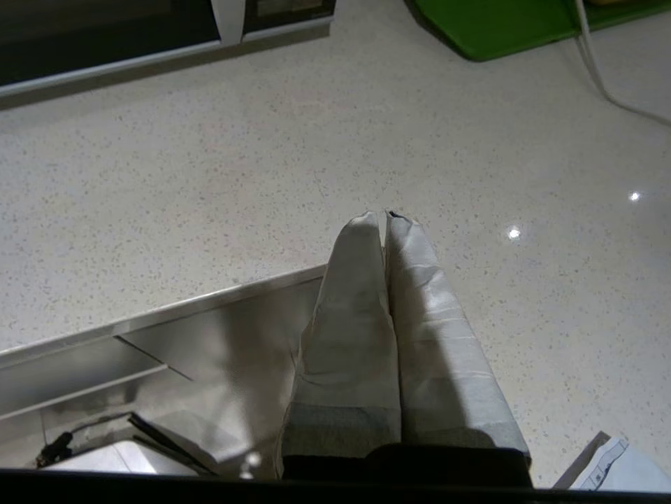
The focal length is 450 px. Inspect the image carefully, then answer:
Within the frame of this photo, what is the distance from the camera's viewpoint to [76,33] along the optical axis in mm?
364

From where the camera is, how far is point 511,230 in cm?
45.2

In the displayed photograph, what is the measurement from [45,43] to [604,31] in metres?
0.643

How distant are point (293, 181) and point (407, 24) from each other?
26.0cm

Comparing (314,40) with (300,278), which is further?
(314,40)

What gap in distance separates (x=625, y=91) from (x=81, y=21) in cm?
59.8

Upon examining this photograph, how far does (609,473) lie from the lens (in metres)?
0.365

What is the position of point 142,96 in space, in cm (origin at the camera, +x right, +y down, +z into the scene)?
(-18.8, -15.2, 43.8)

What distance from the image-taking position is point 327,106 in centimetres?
47.1

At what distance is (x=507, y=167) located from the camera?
48.0cm

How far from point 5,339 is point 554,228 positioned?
1.651ft

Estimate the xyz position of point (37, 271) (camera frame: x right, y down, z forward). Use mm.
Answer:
(-243, 16, 364)

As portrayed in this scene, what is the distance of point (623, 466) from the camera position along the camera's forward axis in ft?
1.212

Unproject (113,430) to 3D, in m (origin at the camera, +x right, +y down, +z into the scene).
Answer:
(-0.171, 0.138, 0.344)

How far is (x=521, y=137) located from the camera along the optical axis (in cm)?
49.9

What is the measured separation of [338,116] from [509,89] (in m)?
0.212

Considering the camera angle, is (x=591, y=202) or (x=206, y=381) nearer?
(x=206, y=381)

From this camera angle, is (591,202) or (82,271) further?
(591,202)

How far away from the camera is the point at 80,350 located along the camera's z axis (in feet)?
1.174

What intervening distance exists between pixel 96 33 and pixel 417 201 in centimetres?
31.8

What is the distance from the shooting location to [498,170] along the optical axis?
477mm
